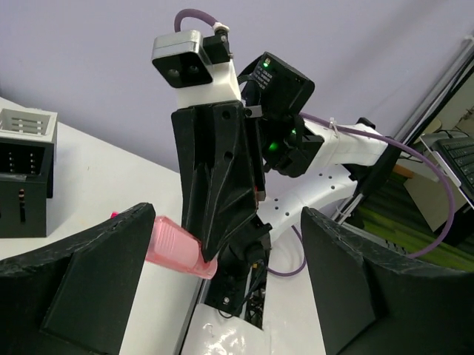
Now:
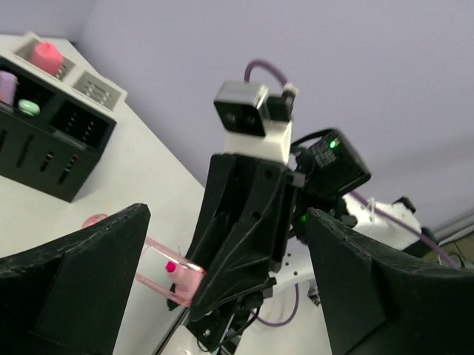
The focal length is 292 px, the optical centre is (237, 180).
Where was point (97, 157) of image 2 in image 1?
[44, 181]
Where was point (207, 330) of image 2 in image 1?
[225, 299]
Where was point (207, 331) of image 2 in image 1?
[226, 299]
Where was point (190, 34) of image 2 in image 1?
[96, 31]
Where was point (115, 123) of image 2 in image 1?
[51, 144]
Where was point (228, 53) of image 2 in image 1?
[139, 33]
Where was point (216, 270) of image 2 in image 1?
moved
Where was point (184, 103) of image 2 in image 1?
[124, 101]
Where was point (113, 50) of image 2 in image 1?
[35, 82]
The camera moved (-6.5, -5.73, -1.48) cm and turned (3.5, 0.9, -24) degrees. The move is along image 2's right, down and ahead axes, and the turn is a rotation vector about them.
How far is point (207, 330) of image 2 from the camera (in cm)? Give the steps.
In image 1: (225, 299)
Lens distortion: small
Without the rotation = (225, 299) rotated by (-3.5, -0.9, 24) degrees = (168, 303)
Shift in x = 168 - 207 = -39 px
Pixels from centre = 168 - 237 = -69 px
Depth = (focal length * move right - pixels from centre * move ahead) / shift = (292 * (-6.5) - (-69) * (-1.48)) / (-39) = (-1898 - 102.12) / (-39) = -2000.12 / (-39) = 51.3 cm
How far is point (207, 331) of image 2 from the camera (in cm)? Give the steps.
In image 1: (226, 299)
Lens distortion: small
Without the rotation = (226, 299) rotated by (-3.5, -0.9, 24) degrees = (169, 304)
Shift in x = 169 - 207 = -38 px
Pixels from centre = 169 - 237 = -68 px
Depth = (focal length * move right - pixels from centre * move ahead) / shift = (292 * (-6.5) - (-68) * (-1.48)) / (-38) = (-1898 - 100.64) / (-38) = -1998.64 / (-38) = 52.6 cm
